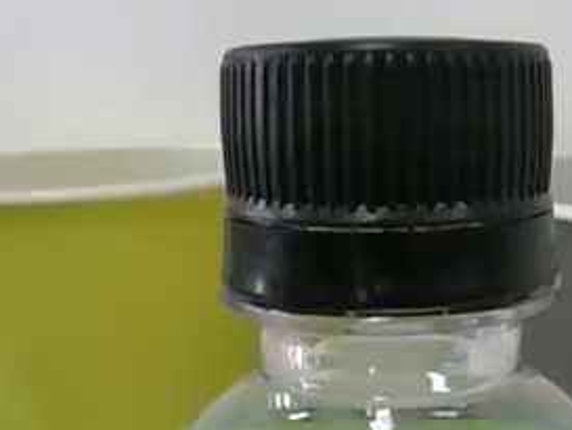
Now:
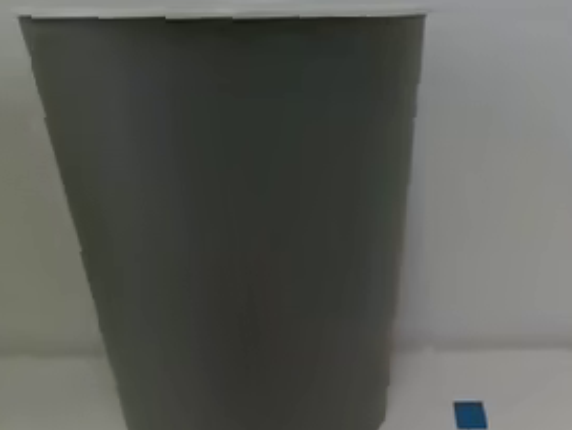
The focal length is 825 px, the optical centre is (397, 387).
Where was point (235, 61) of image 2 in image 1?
out of view
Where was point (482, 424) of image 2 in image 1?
out of view
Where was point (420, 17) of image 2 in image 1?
out of view
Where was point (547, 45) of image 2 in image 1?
out of view
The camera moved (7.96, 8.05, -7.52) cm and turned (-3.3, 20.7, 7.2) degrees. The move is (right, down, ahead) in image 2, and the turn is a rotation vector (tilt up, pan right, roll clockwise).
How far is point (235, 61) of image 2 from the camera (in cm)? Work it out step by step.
In image 1: out of view, so can't triangulate
Depth ≈ 33.5 cm
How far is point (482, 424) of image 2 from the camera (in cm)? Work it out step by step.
In image 1: out of view, so can't triangulate
Depth ≈ 49.9 cm
